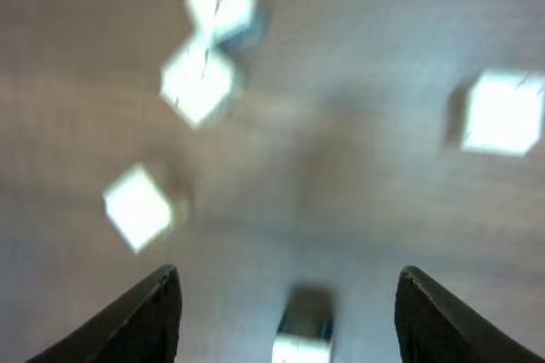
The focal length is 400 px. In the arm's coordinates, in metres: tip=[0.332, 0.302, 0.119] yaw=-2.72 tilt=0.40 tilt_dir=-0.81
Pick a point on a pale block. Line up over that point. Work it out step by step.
Pale block: pixel (506, 95)
Spot straight below the gripper: (318, 193)
Gap right in the picture ~ 0.085 m
Gap up in the picture ~ 0.052 m
Picture right, in the arm's axes = (cos(yaw), sin(yaw)) = (cos(-2.72), sin(-2.72)) = (-0.912, -0.409)
Picture up, in the arm's axes = (-sin(yaw), cos(yaw)) = (0.409, -0.912)
Move = gap right * picture right + gap up * picture up = 0.085 * (-0.912, -0.409) + 0.052 * (0.409, -0.912) = (-0.056, -0.082) m
New position = tip + move = (0.332, 0.302) + (-0.056, -0.082) = (0.276, 0.220) m
Length of the move = sqrt((-0.056)**2 + (-0.082)**2) = 0.099 m
Lined up before the move (within 0.02 m)? 0.099 >= 0.02, so no
